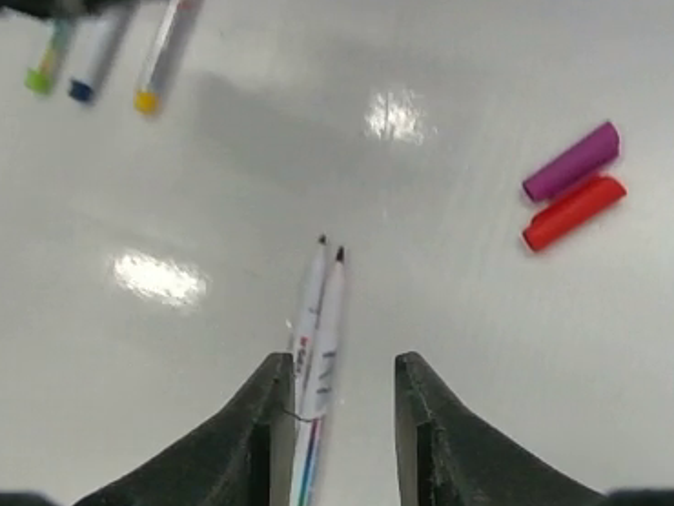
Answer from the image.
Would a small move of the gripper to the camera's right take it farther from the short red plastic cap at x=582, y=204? no
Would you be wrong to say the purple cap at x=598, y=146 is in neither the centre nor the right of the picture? yes
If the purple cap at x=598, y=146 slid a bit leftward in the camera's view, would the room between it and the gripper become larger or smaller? smaller
